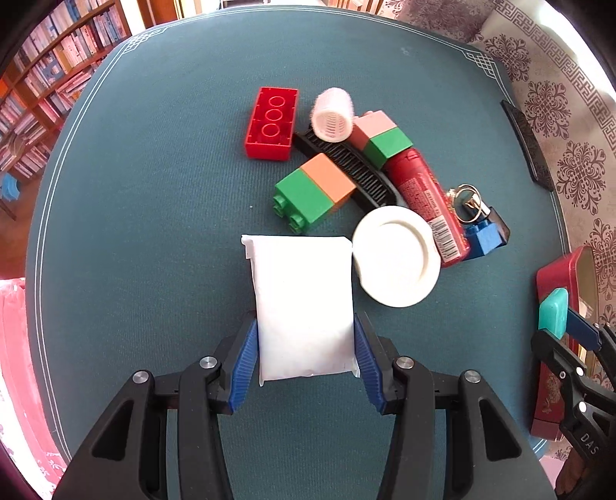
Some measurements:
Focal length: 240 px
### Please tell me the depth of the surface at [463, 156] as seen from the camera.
around 16.7 cm

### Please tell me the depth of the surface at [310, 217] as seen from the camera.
around 12.6 cm

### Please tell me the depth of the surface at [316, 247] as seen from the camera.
around 10.8 cm

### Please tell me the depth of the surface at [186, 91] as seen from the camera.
around 16.5 cm

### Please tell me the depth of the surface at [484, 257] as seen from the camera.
around 15.1 cm

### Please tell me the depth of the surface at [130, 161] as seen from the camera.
around 15.2 cm

